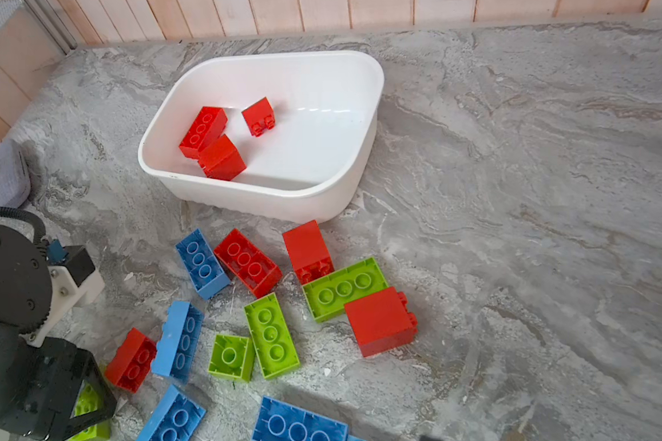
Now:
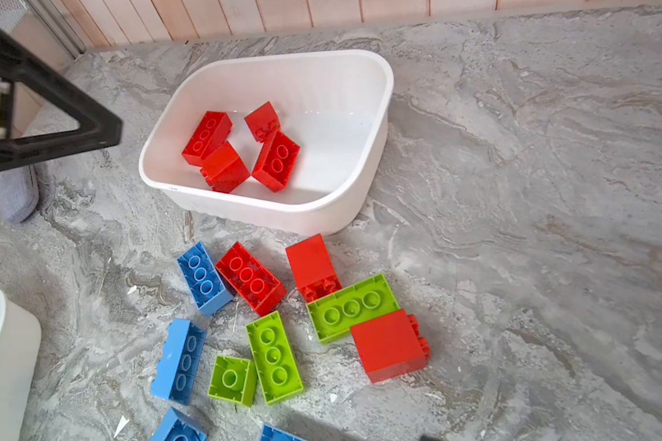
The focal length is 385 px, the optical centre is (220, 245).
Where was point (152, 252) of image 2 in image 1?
[149, 240]
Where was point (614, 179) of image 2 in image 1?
[578, 173]
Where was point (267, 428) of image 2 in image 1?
[266, 399]
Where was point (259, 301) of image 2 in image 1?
[256, 283]
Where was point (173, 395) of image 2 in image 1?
[173, 373]
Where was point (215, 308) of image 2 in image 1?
[213, 292]
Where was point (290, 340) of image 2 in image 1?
[286, 320]
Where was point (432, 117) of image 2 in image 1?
[417, 116]
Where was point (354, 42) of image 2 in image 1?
[344, 46]
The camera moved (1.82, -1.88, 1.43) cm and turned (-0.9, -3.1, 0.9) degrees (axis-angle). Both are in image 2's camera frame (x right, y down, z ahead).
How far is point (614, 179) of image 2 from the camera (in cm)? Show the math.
Same point in image 1: (578, 173)
Lens distortion: small
Corrected for the turn = (578, 173) rotated by (0.9, 3.1, -0.9) degrees = (619, 156)
Disparity in y = 156 − 179 = -23 px
Pixels from centre = 156 − 245 = -89 px
Depth = (focal length × move down − pixels from centre × move ahead) ÷ disparity = (385 × (-1.88) − (-89) × 1.43) ÷ (-23) = (-723.8 − (-127.27)) ÷ (-23) = -596.53 ÷ (-23) = 25.9 cm
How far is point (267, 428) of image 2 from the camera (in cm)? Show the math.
Same point in image 1: (266, 399)
Lens distortion: small, but non-square pixels can throw off triangulation
Depth by eye ≈ 27.5 cm
